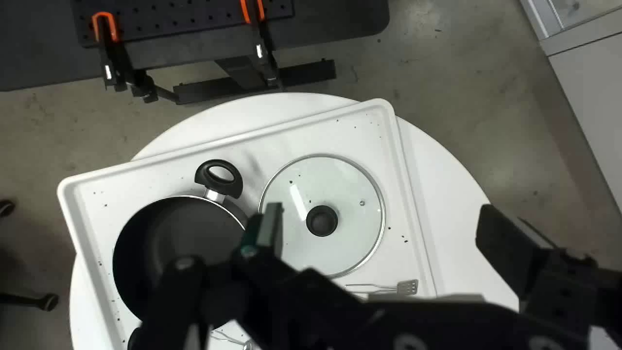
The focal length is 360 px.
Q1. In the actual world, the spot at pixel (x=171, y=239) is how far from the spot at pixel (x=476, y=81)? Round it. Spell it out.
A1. one hundred twenty-two centimetres

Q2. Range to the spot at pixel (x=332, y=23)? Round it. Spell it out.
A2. fifty-nine centimetres

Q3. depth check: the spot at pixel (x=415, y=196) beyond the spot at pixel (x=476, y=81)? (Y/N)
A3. N

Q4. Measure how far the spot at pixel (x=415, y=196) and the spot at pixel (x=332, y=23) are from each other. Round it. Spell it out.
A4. thirty-four centimetres

